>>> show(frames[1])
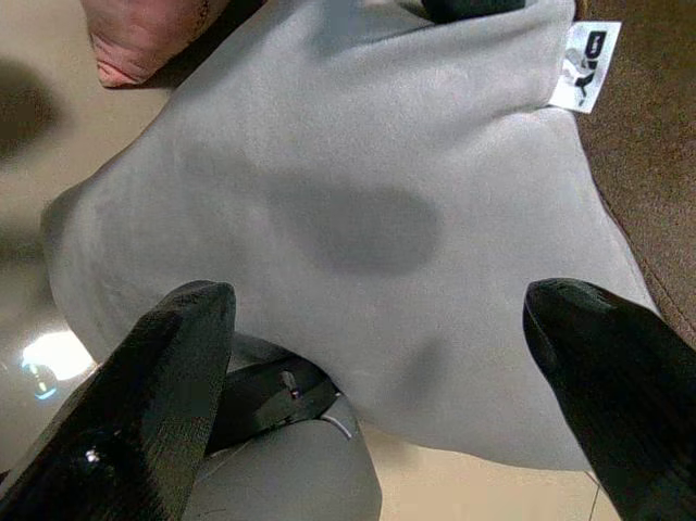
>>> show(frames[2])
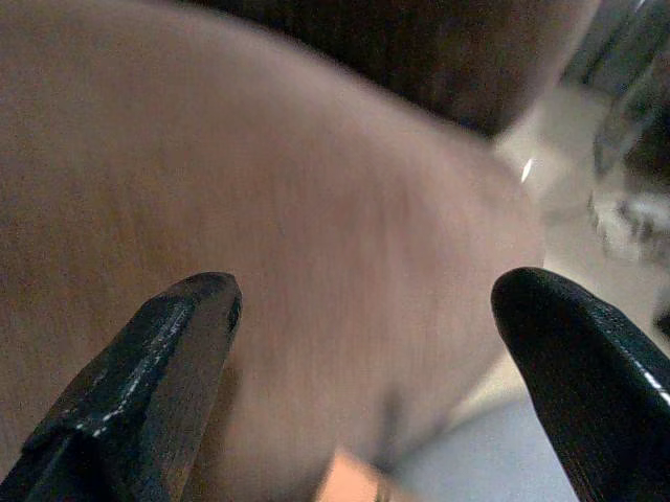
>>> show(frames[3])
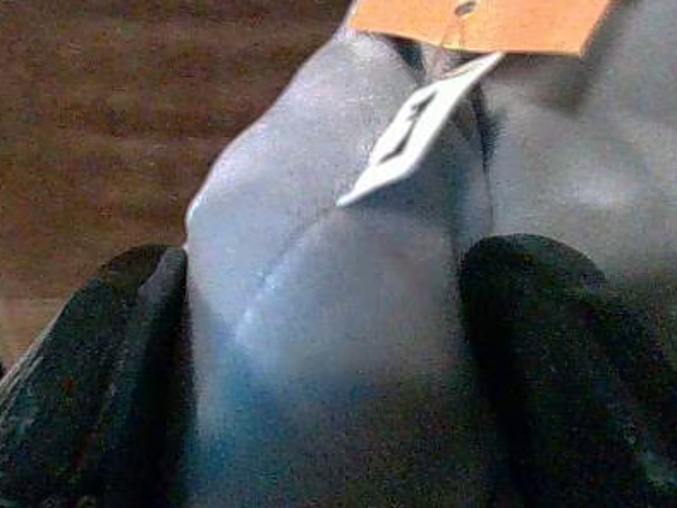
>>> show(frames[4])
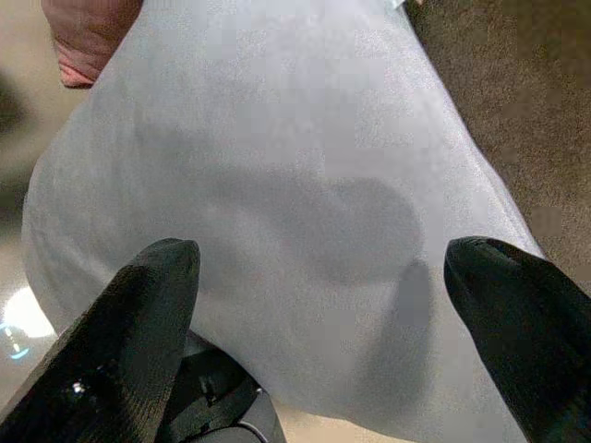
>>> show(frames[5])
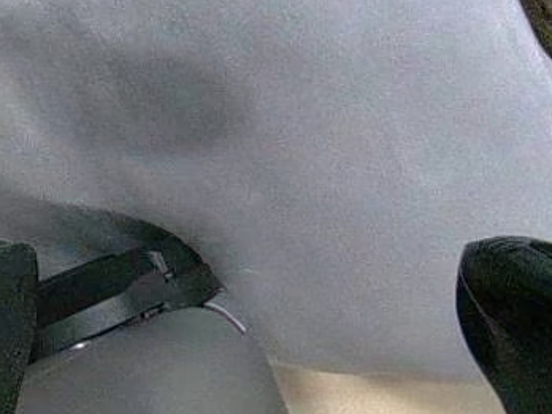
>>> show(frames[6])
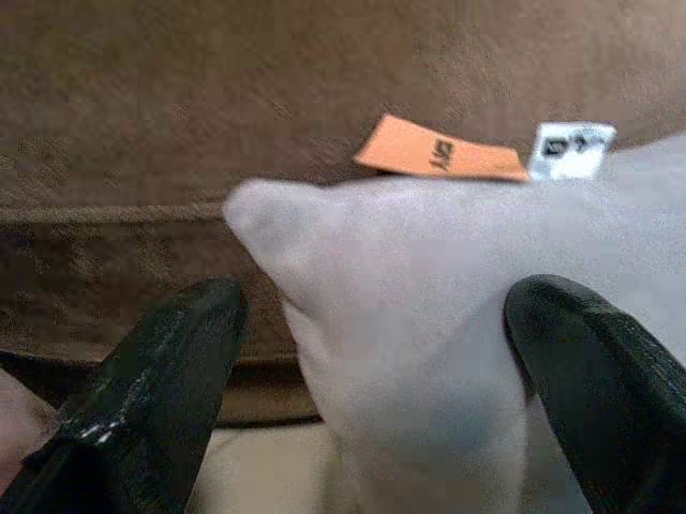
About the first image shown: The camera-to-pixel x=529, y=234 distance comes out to 157 mm.
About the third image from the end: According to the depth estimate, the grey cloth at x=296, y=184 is 139 mm from the camera.
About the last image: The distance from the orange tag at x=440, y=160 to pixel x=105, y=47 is 123 mm.
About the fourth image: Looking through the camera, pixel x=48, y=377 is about 56 mm away.
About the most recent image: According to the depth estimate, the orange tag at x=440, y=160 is 150 mm from the camera.
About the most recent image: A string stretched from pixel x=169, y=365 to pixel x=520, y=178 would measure 107 mm.
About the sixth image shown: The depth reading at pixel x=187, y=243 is 180 mm.
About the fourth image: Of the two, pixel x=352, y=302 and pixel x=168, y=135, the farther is pixel x=168, y=135.
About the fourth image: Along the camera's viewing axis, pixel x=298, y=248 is 144 mm out.
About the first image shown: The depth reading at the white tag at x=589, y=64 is 148 mm.
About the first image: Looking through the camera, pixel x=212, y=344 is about 91 mm away.
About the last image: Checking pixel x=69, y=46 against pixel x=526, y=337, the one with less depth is pixel x=526, y=337.
